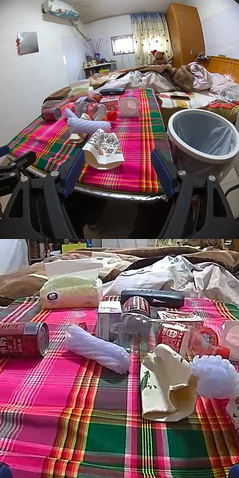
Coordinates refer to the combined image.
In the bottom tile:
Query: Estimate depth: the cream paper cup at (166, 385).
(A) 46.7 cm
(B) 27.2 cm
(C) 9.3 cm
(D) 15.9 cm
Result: B
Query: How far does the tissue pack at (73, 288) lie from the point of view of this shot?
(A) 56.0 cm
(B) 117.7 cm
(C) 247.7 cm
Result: A
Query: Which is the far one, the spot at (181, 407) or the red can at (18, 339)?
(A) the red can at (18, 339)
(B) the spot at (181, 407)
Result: A
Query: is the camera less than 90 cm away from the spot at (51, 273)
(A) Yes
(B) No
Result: A
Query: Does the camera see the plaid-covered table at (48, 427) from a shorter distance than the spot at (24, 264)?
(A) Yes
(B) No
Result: A
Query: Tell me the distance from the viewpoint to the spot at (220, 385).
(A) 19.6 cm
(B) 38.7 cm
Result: A
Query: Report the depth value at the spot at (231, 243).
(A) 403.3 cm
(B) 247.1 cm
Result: B
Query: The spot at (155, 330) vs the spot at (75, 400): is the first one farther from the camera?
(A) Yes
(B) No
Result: A
